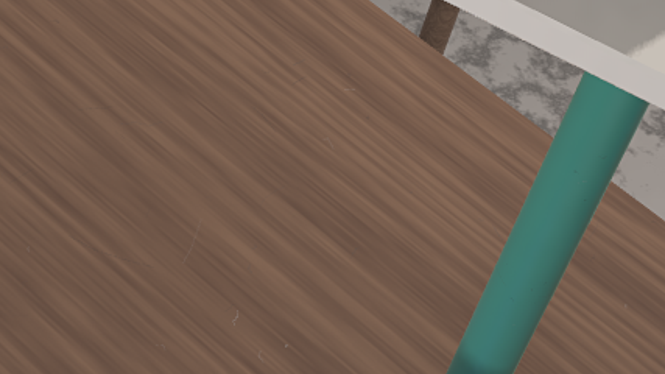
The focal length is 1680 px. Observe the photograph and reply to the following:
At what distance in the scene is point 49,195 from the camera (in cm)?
66.0

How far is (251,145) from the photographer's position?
70.5 cm

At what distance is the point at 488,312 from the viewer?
18.97 inches

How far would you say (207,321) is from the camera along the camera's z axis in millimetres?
636

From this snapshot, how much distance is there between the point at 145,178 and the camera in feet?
2.225

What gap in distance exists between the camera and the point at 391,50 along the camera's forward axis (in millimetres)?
767

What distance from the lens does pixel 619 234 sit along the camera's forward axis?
2.360ft
